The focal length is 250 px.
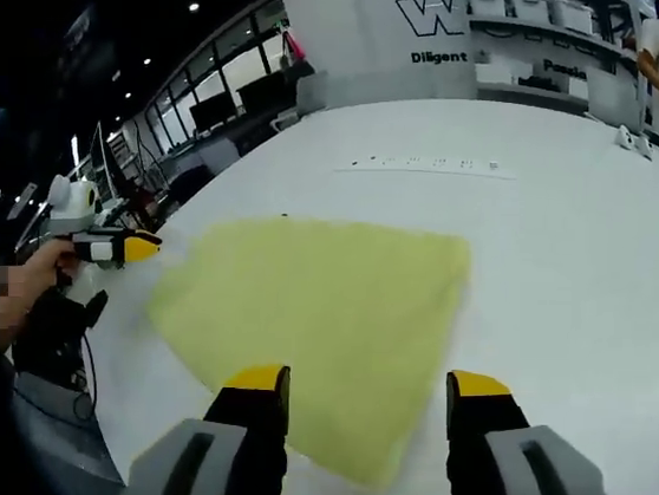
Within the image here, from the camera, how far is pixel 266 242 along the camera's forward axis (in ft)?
1.010

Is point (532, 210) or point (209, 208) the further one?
point (209, 208)

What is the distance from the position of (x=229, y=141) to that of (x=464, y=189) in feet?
6.812

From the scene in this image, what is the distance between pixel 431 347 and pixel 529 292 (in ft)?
0.314

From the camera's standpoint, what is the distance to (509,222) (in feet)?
0.687

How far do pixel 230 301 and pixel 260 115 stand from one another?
2.295 metres

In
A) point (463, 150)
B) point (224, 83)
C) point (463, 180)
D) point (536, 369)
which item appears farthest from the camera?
point (224, 83)

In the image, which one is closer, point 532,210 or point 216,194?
point 532,210

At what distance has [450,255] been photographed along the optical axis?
0.652ft

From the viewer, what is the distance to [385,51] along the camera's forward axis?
1842 millimetres

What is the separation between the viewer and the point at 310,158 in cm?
50.8

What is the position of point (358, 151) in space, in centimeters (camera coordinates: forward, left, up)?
(45.8, -5.2, 18.7)

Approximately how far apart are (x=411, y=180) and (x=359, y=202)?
82 millimetres

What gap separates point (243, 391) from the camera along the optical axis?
0.080 metres

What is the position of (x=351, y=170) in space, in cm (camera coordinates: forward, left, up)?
(40.1, -3.4, 12.8)

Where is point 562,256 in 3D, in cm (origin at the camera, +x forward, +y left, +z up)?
(15.5, -21.4, -0.6)

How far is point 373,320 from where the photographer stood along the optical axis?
0.180 metres

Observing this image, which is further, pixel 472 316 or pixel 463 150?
pixel 463 150

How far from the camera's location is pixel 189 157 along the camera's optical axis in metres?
2.199

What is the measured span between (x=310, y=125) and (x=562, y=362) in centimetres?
90.7

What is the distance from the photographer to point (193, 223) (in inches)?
18.52

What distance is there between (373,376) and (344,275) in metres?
0.096

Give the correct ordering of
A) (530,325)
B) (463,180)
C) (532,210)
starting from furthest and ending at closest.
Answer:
(463,180), (532,210), (530,325)
